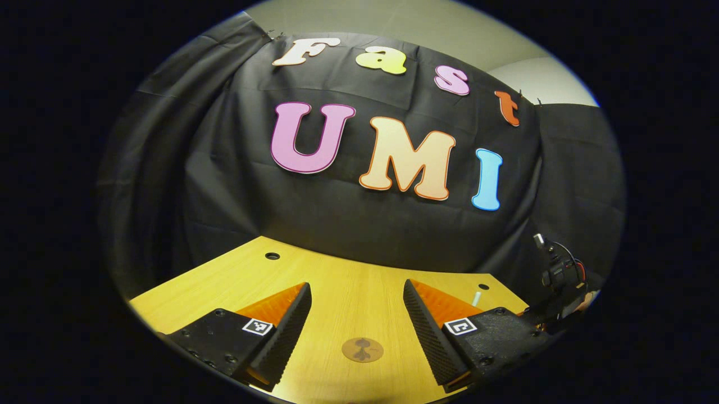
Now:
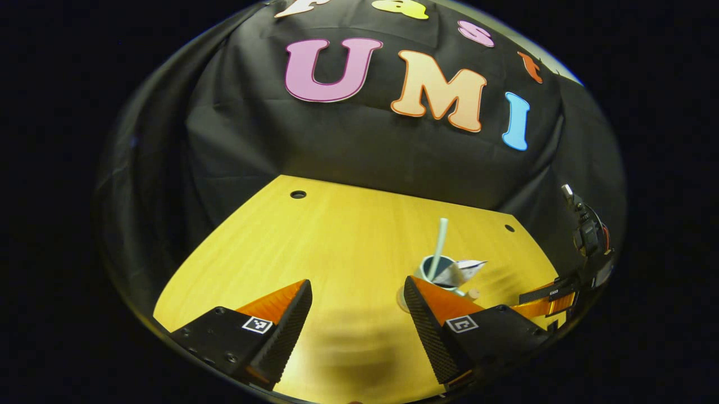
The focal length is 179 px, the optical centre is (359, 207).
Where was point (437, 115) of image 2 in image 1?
[403, 187]
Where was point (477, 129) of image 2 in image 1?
[444, 197]
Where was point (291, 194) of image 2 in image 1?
[266, 254]
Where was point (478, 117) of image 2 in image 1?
[445, 184]
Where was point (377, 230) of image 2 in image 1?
[336, 296]
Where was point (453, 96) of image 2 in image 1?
[420, 164]
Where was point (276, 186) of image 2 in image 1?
[254, 245]
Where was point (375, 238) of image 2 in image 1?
[332, 303]
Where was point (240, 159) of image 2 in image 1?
[226, 213]
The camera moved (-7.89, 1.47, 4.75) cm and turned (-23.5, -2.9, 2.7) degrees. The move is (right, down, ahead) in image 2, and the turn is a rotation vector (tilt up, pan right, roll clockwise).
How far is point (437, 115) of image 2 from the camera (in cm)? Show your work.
Same point in image 1: (403, 187)
Lens distortion: too large to triangulate
Depth ≈ 48.3 cm
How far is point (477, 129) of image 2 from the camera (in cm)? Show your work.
Same point in image 1: (444, 197)
Lens distortion: too large to triangulate
Depth ≈ 48.7 cm
